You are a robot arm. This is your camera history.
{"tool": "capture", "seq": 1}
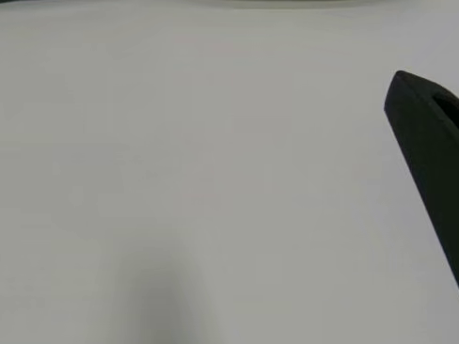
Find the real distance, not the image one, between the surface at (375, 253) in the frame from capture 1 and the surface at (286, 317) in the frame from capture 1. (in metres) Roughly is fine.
Around 0.04 m.

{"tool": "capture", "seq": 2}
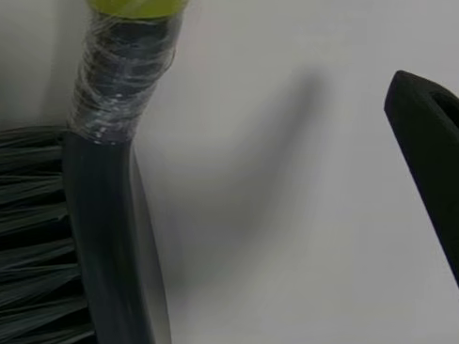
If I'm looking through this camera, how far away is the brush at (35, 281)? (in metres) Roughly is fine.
I'd say 0.14 m.

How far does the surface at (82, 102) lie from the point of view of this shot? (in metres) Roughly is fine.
The depth is 0.13 m.

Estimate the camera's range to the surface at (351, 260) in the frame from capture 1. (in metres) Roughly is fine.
The depth is 0.22 m.

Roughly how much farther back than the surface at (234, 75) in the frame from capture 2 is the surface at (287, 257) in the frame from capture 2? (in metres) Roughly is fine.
Estimated 0.04 m.

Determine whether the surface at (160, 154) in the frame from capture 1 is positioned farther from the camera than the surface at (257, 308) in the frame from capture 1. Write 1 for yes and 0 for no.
1

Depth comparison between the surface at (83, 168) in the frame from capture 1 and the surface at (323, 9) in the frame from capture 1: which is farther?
The surface at (323, 9) in the frame from capture 1 is more distant.

